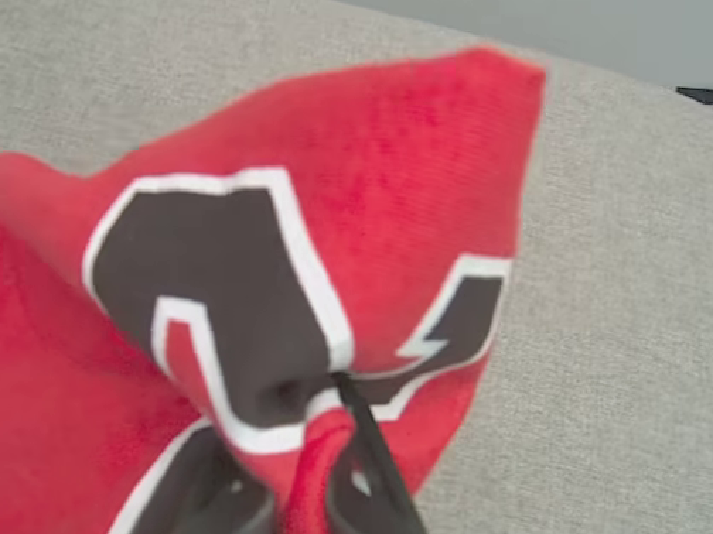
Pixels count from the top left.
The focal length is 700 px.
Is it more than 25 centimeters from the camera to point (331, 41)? Yep.
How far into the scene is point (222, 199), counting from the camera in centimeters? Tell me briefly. 8.1 centimeters.
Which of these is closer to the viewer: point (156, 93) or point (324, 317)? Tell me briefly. Looks like point (324, 317).
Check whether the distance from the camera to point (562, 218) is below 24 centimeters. Nope.
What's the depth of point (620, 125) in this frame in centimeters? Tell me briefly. Maybe 38.3 centimeters.
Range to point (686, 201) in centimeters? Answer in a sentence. That's 36.6 centimeters.
